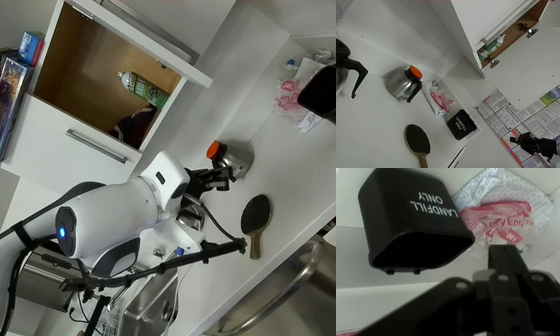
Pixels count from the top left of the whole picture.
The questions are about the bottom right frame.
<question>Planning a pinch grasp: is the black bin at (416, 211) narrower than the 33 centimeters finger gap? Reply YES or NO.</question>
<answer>YES</answer>
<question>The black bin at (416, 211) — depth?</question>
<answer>0.494 meters</answer>
